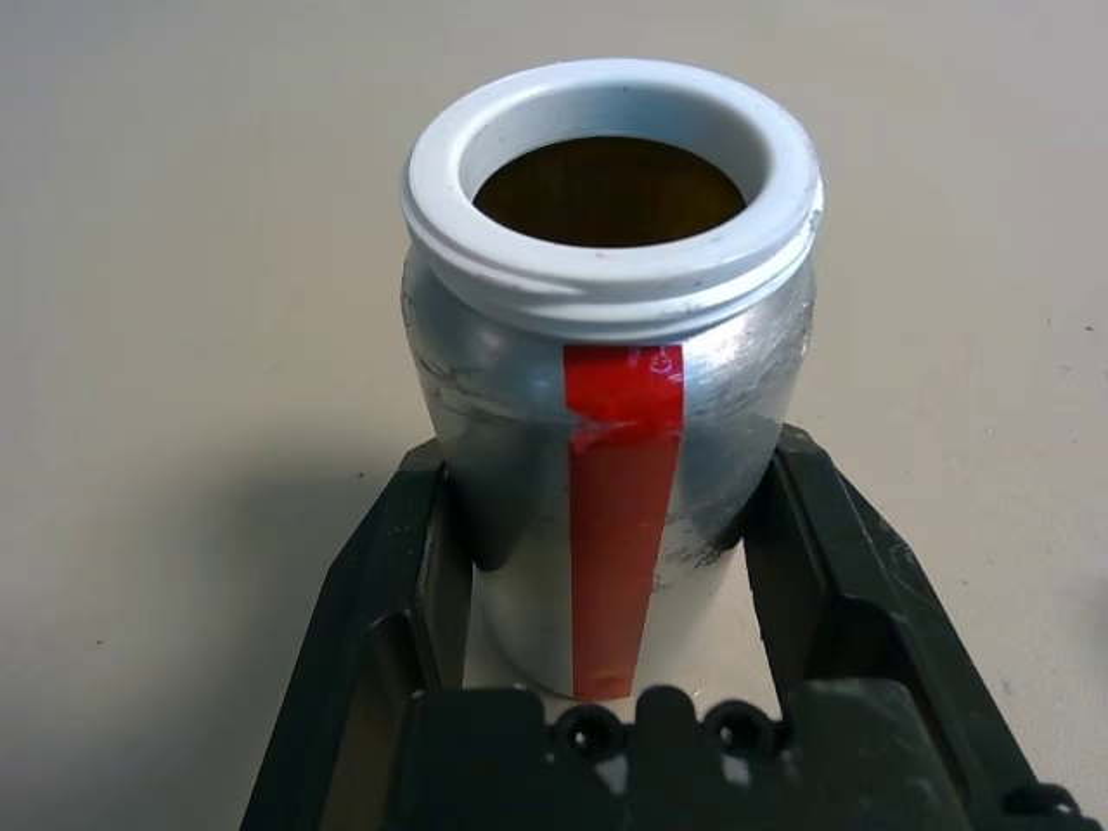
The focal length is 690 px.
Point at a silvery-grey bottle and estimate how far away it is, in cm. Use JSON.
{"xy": [613, 215], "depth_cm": 9.7}
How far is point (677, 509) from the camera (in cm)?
8.5
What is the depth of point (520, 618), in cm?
11.6
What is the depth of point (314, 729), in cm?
6.7
